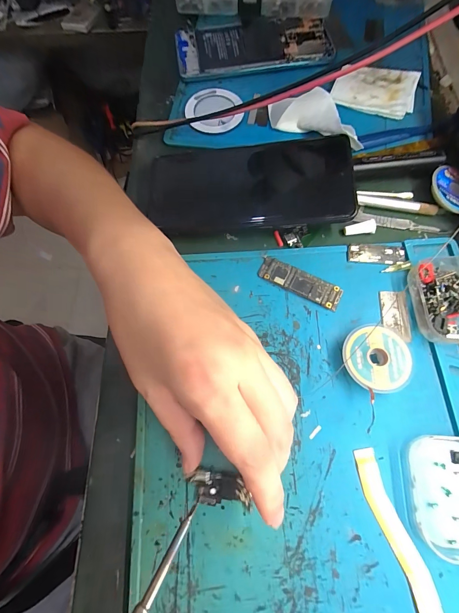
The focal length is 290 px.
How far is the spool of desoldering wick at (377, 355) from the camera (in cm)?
20.0
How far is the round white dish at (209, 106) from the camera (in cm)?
28.1
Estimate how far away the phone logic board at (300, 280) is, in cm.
22.4
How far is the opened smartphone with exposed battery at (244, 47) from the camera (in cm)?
31.4
